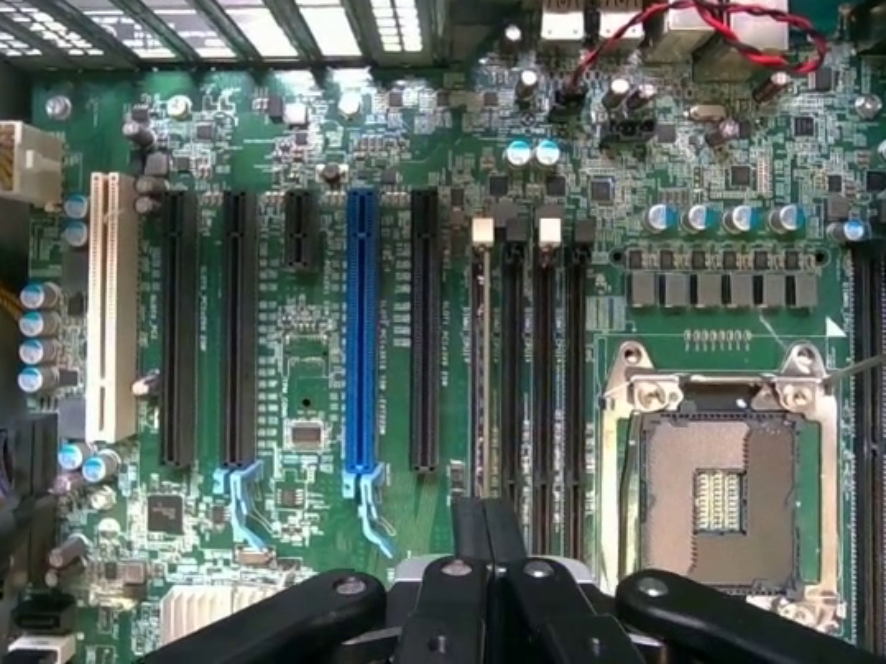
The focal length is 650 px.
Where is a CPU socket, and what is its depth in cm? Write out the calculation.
Position in the image: (724, 487)
Edge pixels: (600, 487), (837, 487)
Apparent size = 837 - 600 = 237 px
Physical size ~ 7.7 cm
Distance from the camera = focal length * physical size / apparent size = 650 * 7.7 / 237 = 21.1 cm
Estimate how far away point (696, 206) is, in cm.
20.5
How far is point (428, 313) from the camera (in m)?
0.206
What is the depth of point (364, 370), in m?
0.207
